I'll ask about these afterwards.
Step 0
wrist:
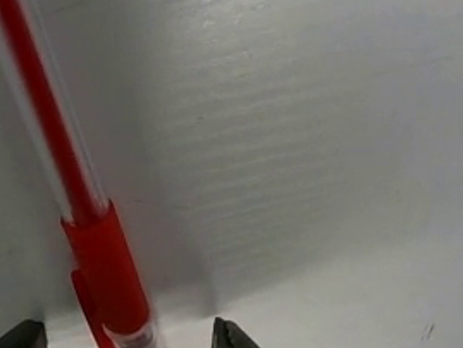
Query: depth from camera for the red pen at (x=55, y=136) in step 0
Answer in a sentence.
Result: The distance between the lens and the red pen at (x=55, y=136) in step 0 is 11.5 centimetres.
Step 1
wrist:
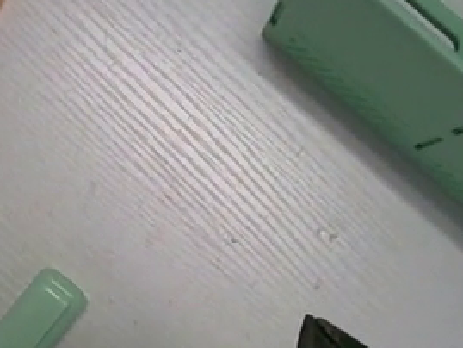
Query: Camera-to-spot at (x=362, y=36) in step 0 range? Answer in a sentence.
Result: Looking through the camera, the spot at (x=362, y=36) in step 0 is about 12.4 centimetres away.
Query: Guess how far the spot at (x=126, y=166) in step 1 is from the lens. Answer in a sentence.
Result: The spot at (x=126, y=166) in step 1 lies at roughly 29.7 centimetres from the camera.
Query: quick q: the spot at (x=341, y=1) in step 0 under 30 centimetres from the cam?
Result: Yes
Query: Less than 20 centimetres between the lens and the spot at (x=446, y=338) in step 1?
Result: No
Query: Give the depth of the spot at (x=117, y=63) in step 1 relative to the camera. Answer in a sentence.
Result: The spot at (x=117, y=63) in step 1 is at a depth of 30.2 centimetres.
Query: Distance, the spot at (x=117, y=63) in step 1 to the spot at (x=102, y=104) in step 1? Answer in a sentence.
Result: A string stretched from the spot at (x=117, y=63) in step 1 to the spot at (x=102, y=104) in step 1 would measure 2.0 centimetres.
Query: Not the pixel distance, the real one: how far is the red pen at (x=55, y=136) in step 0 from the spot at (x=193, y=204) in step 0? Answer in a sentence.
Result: distance from the red pen at (x=55, y=136) in step 0 to the spot at (x=193, y=204) in step 0 is roughly 3.2 centimetres
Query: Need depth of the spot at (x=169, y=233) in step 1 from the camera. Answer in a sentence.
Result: Measured from the camera, the spot at (x=169, y=233) in step 1 is 29.5 centimetres away.
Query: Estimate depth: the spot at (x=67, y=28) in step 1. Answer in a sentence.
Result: The spot at (x=67, y=28) in step 1 lies at roughly 30.1 centimetres from the camera.
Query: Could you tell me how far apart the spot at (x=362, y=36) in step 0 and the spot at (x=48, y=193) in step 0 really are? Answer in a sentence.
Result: Measured point to point, the spot at (x=362, y=36) in step 0 and the spot at (x=48, y=193) in step 0 are 6.2 centimetres apart.
